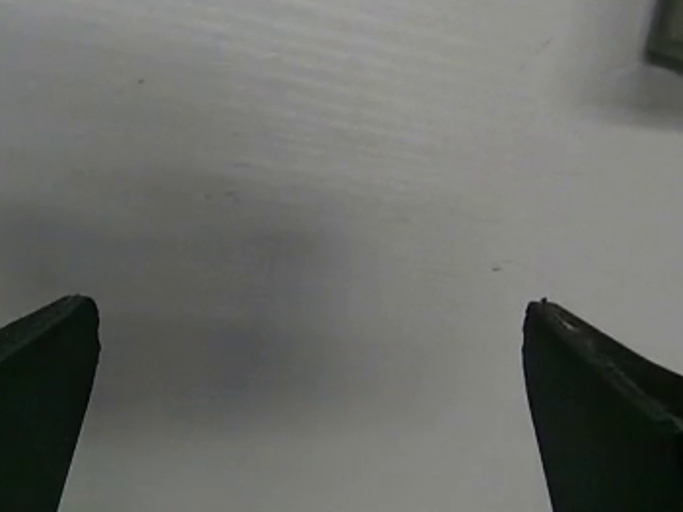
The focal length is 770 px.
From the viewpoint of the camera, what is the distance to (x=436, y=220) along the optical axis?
24.6 cm

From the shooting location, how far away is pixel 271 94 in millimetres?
220

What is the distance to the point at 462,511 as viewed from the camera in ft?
0.984

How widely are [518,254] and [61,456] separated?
0.551 ft

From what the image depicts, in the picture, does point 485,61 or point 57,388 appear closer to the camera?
point 57,388

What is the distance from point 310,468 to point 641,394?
199 mm

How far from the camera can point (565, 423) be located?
0.400 feet

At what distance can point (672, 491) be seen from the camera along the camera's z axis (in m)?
0.084

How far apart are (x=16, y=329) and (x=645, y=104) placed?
0.200 meters

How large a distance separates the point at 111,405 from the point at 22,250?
6.1cm

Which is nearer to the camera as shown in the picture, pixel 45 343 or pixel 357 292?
pixel 45 343

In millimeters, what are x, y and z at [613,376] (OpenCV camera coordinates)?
(36, 16, 103)

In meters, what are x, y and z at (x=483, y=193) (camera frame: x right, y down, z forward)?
(0.045, -0.020, 0.245)

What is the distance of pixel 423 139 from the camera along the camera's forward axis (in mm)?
234

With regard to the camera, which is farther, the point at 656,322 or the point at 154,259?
the point at 656,322

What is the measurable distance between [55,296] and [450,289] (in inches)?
5.00

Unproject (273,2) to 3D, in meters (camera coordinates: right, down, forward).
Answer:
(-0.019, -0.070, 0.210)

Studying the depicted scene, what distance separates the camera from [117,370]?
0.818ft

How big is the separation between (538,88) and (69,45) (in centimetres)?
13.8

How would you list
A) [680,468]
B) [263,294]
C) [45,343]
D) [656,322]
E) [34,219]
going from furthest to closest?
1. [656,322]
2. [263,294]
3. [34,219]
4. [45,343]
5. [680,468]

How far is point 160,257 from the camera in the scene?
0.772ft

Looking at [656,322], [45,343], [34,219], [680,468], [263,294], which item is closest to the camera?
[680,468]

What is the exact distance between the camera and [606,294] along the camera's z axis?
0.269 m
